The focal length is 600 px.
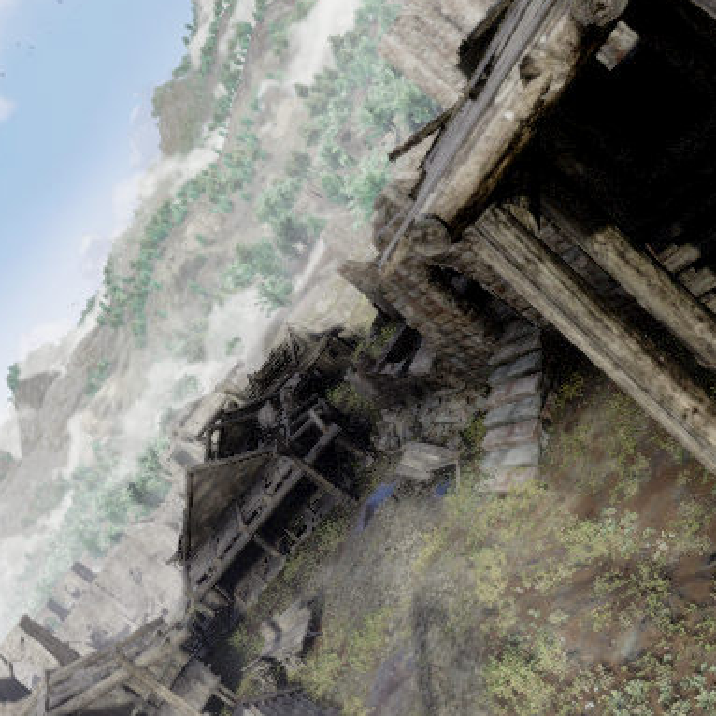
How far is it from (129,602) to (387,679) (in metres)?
71.7

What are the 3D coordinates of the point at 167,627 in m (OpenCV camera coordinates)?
(-9.54, 13.20, 29.46)

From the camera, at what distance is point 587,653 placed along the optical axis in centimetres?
1351

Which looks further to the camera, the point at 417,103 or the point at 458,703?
the point at 417,103

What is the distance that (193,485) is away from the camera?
32.4 m

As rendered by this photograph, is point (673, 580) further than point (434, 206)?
Yes

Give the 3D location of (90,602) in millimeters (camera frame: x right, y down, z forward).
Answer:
(-35091, 31763, 76248)

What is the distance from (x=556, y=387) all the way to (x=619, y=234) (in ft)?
47.5

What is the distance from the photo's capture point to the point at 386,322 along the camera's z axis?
43.1m

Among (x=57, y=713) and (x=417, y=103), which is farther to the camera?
(x=417, y=103)

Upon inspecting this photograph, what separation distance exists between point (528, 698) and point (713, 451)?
10.8 m

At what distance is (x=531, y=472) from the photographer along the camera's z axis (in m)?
19.4

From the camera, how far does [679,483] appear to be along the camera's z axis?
15148mm

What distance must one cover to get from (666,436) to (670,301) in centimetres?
1029

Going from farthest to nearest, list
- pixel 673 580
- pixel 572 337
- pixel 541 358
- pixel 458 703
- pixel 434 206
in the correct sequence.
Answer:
pixel 541 358 > pixel 458 703 > pixel 673 580 > pixel 572 337 > pixel 434 206

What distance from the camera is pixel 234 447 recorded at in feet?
153

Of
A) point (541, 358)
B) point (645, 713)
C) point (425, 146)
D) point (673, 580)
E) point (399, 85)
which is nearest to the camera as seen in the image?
point (645, 713)

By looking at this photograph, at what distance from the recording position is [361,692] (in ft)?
61.4

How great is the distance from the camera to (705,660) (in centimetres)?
1157

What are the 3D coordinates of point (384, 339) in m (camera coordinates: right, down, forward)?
(1.47, -1.34, 39.15)

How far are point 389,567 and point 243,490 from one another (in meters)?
12.8

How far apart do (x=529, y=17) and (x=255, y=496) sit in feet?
97.3

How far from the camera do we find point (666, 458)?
15.9 m
